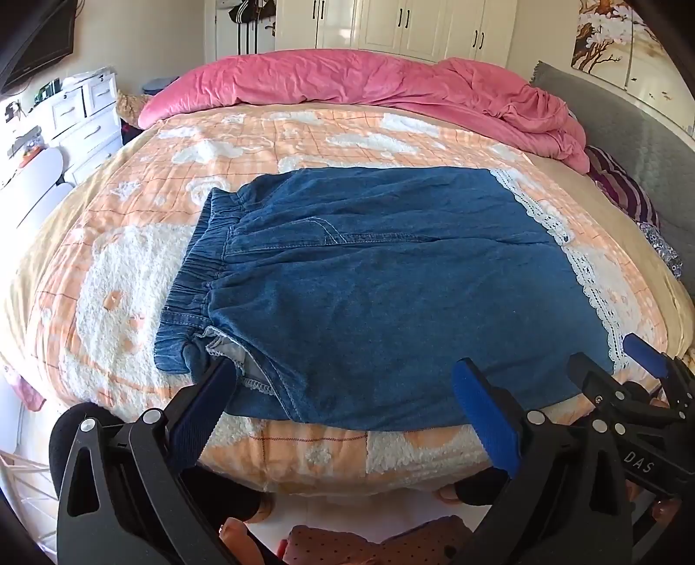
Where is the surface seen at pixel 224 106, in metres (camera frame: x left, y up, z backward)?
(0.387, 0.578, -0.647)

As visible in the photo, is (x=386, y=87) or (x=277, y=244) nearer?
(x=277, y=244)

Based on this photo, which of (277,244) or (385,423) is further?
(277,244)

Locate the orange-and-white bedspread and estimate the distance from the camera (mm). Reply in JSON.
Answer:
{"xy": [130, 270], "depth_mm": 209}

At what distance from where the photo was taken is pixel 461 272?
240mm

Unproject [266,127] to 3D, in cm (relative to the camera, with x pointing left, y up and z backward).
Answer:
(16.8, 33.7, -47.8)

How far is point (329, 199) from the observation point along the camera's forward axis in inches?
10.74

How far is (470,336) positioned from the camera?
197mm

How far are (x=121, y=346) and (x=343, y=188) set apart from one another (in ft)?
0.927

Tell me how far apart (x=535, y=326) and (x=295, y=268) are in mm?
231

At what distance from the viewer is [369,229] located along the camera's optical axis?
0.814 ft

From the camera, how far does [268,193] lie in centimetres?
28.5

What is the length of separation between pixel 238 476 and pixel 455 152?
624 mm

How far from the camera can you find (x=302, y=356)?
0.546 feet

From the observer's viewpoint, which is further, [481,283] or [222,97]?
[222,97]

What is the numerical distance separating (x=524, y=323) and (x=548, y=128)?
0.961 metres

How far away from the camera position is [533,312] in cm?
21.8

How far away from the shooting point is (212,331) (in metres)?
0.162
